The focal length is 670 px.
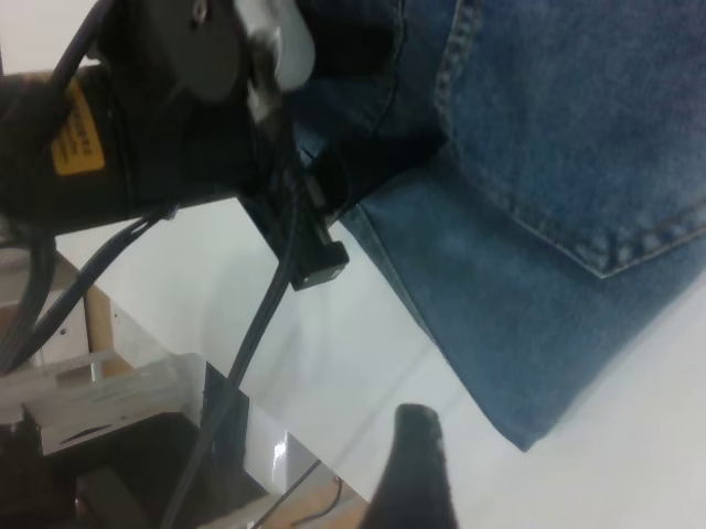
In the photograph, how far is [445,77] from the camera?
290 mm

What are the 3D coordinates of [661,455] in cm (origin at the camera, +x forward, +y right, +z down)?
(28.5, 13.2, 7.8)

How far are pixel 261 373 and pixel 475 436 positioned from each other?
196mm

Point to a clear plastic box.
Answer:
[122,386]

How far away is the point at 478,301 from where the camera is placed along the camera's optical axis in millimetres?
306

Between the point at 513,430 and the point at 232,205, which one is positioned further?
the point at 232,205

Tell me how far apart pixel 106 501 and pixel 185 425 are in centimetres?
104.2

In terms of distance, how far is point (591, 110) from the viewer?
24.8cm

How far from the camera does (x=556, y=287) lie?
0.276 metres

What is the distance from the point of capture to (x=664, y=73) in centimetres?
23.2

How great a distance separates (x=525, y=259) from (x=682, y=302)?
61 millimetres

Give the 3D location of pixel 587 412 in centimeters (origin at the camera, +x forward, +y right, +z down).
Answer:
(30.4, 10.8, 6.4)

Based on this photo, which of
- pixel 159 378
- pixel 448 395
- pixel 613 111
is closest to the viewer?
pixel 613 111

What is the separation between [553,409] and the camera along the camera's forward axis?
30.6cm

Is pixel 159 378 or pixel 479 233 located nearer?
pixel 479 233

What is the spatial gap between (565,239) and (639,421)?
0.288ft

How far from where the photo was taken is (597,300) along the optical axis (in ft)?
0.887

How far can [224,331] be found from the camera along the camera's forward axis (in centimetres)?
53.6
